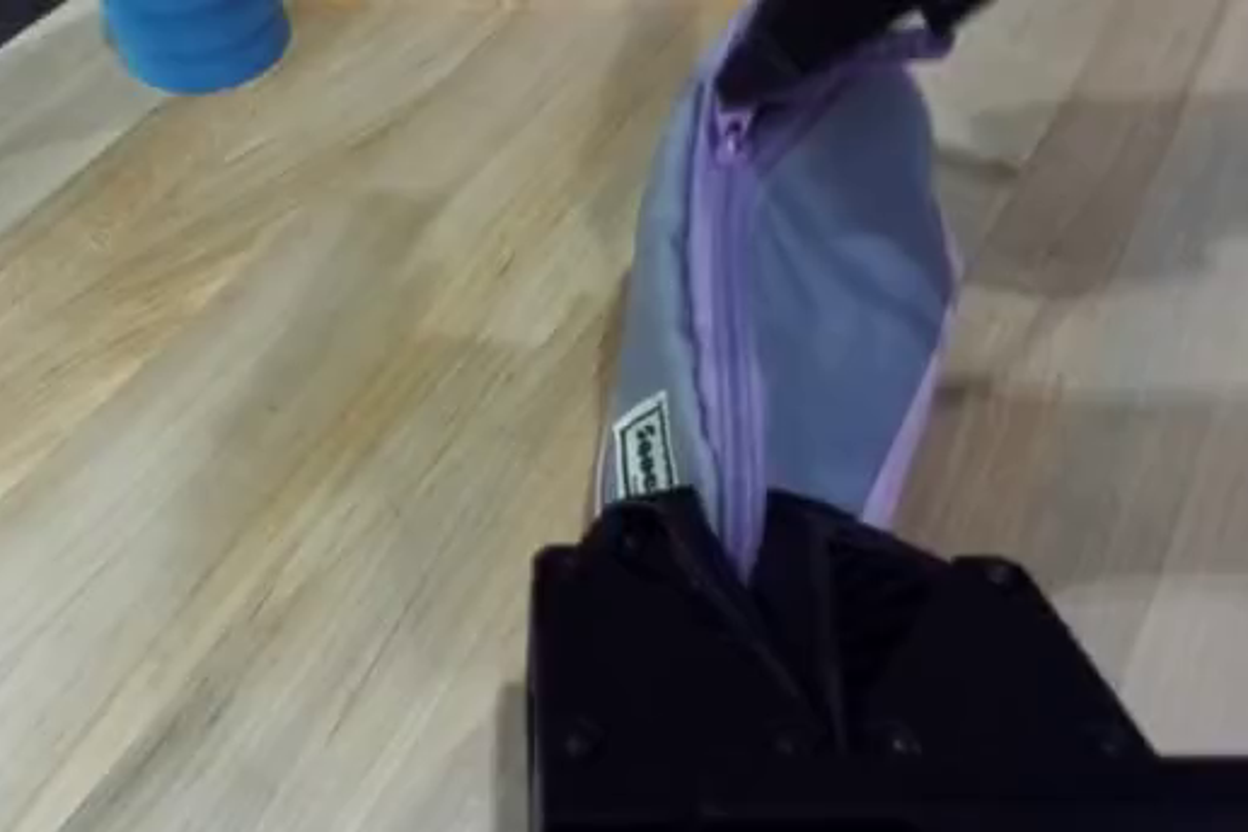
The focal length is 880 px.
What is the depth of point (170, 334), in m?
0.319
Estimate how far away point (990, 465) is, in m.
0.292
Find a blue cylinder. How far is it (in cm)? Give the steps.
Location: (197, 37)
Edge pixels: (114, 47), (286, 47)
Size in pixels = 286 - 114 = 172 px
Real size ≈ 7.1 cm
Distance = focal length × real size / size in pixels = 880 × 7.1 / 172 = 36.3 cm
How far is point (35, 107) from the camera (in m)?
0.376
